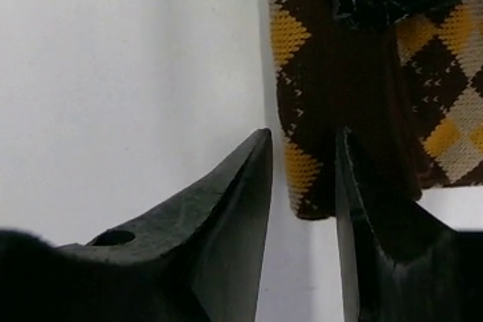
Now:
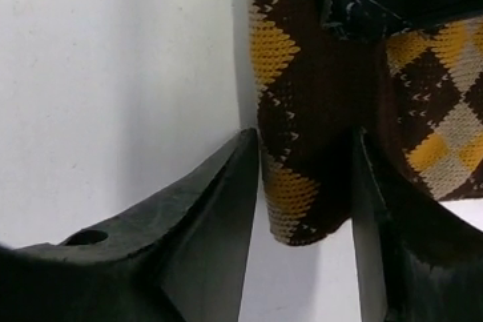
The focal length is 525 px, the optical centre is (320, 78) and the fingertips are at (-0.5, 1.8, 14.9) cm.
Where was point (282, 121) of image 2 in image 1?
[291, 98]
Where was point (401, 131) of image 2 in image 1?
[417, 118]
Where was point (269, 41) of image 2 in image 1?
[284, 28]
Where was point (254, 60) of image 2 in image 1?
[273, 45]
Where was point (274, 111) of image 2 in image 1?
[286, 89]
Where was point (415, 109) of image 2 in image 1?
[428, 95]
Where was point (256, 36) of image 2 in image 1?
[273, 24]
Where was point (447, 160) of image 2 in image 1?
[460, 144]
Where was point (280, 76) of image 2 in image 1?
[292, 58]
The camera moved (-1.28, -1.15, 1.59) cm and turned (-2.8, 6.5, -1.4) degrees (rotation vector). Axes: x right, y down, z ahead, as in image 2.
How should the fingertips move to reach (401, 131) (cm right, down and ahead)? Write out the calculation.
Match in image 1: (417, 118)
Lens distortion: small
Corrected for the turn = (417, 118) rotated by (2.8, -6.5, 1.4) degrees = (356, 93)
Disparity in x = 356 − 401 = -45 px
Pixels from centre = 356 − 320 = 36 px
Depth = (focal length × move right − pixels from centre × move ahead) / disparity = (525 × (-1.28) − 36 × 1.59) / (-45) = (-672 − 57.24) / (-45) = -729.24 / (-45) = 16.2 cm
Right of the camera = (x − centre x) × depth / focal length = (401 − 320) × 16.2 / 525 = 2.5 cm
Down from the camera = (y − centre y) × depth / focal length = (131 − 78) × 16.2 / 525 = 1.6 cm
Offset = (right, down, depth) − fingertips = (2.5, 1.6, 16.2) − (-0.5, 1.8, 14.9) = (3.0, -0.2, 1.3) cm
Would the fingertips close on that exact spot? maybe
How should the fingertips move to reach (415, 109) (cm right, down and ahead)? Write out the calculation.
Match in image 1: (428, 95)
Lens distortion: small
Corrected for the turn = (428, 95) rotated by (2.8, -6.5, 1.4) degrees = (367, 71)
Disparity in x = 367 − 415 = -48 px
Pixels from centre = 367 − 320 = 47 px
Depth = (focal length × move right − pixels from centre × move ahead) / disparity = (525 × (-1.28) − 47 × 1.59) / (-48) = (-672 − 74.73) / (-48) = -746.73 / (-48) = 15.6 cm
Right of the camera = (x − centre x) × depth / focal length = (415 − 320) × 15.6 / 525 = 2.8 cm
Down from the camera = (y − centre y) × depth / focal length = (109 − 78) × 15.6 / 525 = 0.9 cm
Offset = (right, down, depth) − fingertips = (2.8, 0.9, 15.6) − (-0.5, 1.8, 14.9) = (3.3, -0.9, 0.7) cm
Would the fingertips close on that exact spot? maybe
